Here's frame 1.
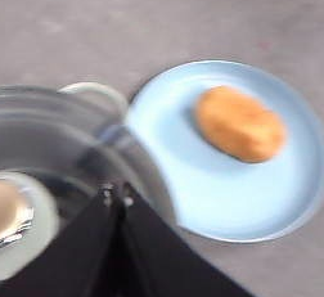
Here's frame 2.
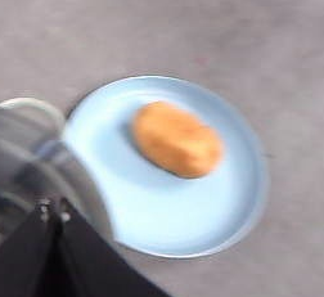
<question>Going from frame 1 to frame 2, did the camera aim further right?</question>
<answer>yes</answer>
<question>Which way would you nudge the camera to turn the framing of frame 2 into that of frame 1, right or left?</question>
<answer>left</answer>
